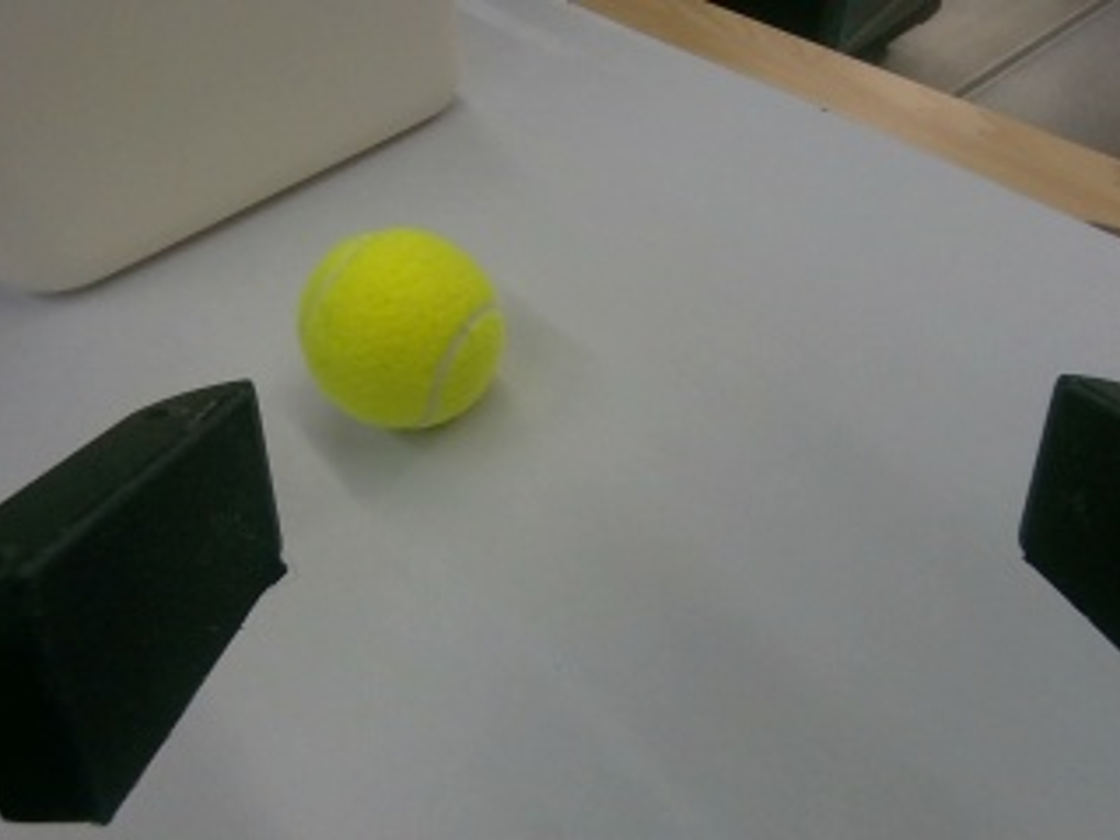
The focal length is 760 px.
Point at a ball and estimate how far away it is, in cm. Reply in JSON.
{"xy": [400, 327], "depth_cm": 22.6}
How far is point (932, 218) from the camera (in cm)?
34.0
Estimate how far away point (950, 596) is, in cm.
22.5
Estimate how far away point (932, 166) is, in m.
0.367
